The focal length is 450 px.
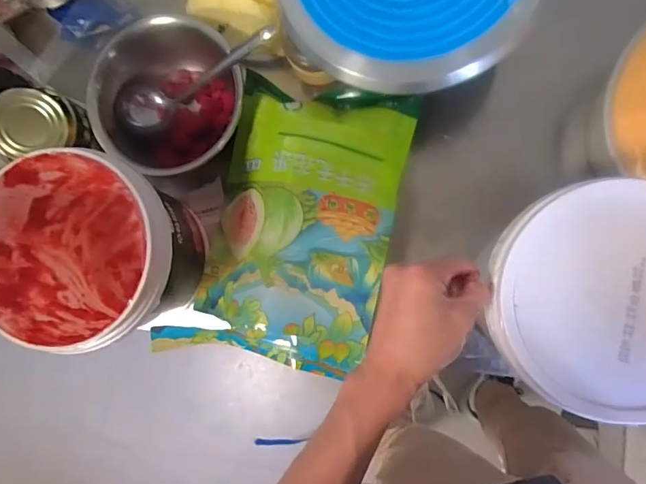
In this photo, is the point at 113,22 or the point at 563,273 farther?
the point at 113,22

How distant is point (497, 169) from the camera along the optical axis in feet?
1.939

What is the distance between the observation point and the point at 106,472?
1.393 meters

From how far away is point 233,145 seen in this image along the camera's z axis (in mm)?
610

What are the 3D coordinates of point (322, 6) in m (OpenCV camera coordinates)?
(-0.001, -0.251, 0.491)

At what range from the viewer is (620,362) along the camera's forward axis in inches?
14.65

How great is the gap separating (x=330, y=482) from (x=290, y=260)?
247mm

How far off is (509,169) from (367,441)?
0.416 metres

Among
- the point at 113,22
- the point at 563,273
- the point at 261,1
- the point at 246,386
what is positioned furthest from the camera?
the point at 246,386

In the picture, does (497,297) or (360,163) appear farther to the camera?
(360,163)

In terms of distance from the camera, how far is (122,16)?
63.8cm

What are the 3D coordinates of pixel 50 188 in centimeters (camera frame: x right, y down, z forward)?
(-32.0, -6.2, 52.9)

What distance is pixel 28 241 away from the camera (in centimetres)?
53.2

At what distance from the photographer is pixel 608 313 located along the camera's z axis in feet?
1.245

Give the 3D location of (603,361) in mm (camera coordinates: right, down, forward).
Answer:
(232, 99, 376)

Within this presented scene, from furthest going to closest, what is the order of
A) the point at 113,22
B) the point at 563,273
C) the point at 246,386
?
the point at 246,386
the point at 113,22
the point at 563,273

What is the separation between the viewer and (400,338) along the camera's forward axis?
0.354 meters

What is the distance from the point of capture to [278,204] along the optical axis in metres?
0.524

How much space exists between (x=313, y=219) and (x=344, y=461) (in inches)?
10.59

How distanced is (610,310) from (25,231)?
60.9cm

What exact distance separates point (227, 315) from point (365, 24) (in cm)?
36.2

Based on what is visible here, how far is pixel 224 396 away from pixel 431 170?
1.108 m

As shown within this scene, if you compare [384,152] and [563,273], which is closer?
[563,273]
